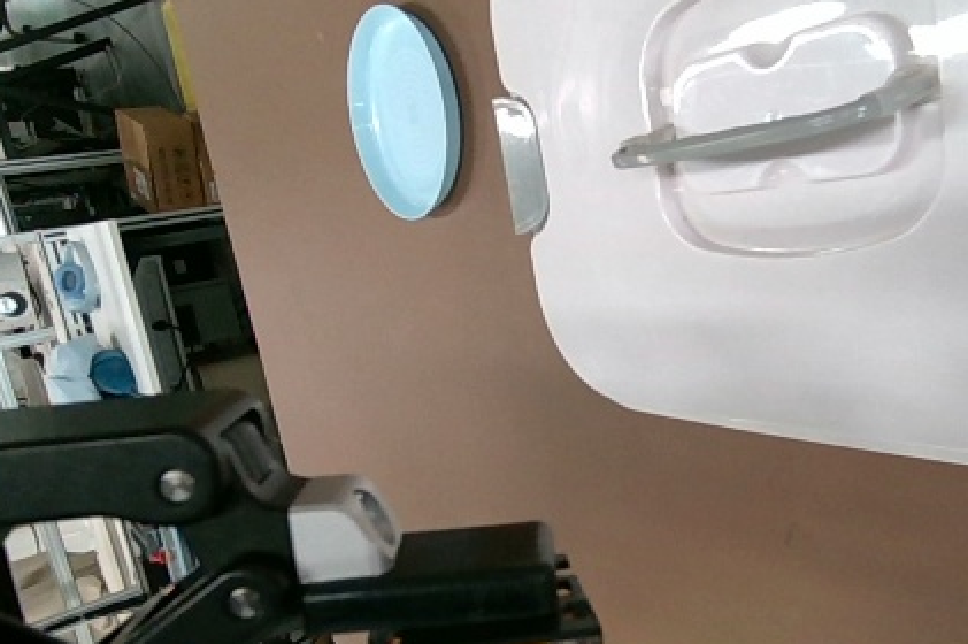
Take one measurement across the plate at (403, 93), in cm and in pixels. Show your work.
True span ~ 18.2 cm
Edge pixels: (392, 6), (415, 216)
Span in pixels = sqrt((415 - 392)**2 + (216 - 6)**2) = 211 px
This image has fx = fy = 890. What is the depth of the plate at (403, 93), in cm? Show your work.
Distance = focal length * true span / span in pixels = 890 * 18.2 / 211 = 76.8 cm
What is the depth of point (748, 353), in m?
0.35
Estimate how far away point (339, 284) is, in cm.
105.7
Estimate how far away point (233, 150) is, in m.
1.24
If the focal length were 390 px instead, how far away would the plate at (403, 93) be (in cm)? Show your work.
Distance = focal length * true span / span in pixels = 390 * 18.2 / 211 = 33.6 cm
